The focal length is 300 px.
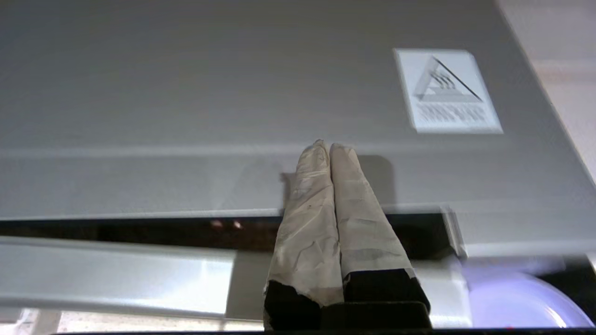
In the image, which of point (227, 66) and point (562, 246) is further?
point (227, 66)

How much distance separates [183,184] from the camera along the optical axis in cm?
19.8

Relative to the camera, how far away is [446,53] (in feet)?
0.918

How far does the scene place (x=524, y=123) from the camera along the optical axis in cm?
23.7

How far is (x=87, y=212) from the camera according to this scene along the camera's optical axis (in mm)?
185

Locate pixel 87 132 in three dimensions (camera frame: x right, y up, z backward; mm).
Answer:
(-152, 28, -218)

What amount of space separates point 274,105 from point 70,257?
162 millimetres

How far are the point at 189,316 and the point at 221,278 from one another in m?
0.024

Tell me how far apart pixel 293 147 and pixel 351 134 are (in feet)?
0.148

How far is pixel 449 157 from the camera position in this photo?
0.711 ft

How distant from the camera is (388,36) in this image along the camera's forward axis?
292mm

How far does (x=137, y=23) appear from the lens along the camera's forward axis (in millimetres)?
290

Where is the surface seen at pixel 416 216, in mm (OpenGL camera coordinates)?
(77, -30, -197)

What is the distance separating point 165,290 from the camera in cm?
16.1

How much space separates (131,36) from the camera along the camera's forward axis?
27.9cm

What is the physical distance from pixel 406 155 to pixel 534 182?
89 millimetres

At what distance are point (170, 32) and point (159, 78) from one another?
0.065 metres

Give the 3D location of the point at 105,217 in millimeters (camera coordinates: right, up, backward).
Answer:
(-117, -28, -184)

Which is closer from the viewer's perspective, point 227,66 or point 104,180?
point 104,180

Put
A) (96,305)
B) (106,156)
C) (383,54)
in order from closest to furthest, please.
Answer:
(96,305), (106,156), (383,54)

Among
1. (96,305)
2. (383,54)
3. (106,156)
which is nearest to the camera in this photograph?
(96,305)

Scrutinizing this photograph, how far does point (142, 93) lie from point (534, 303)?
0.538 metres

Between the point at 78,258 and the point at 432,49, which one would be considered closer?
the point at 78,258
